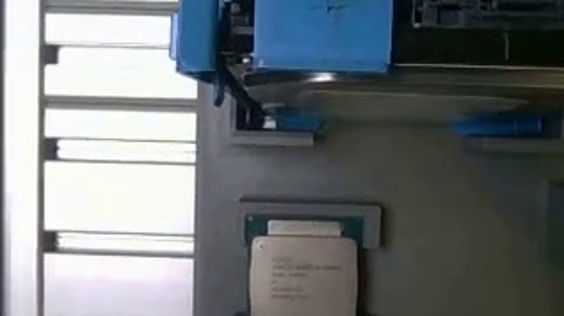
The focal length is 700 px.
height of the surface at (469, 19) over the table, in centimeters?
15.5 centimeters
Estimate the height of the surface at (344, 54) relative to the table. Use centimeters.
16.1 centimeters
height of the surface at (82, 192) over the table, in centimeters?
0.0 centimeters
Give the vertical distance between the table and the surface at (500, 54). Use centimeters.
15.5 centimeters
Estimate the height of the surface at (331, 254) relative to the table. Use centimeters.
2.1 centimeters
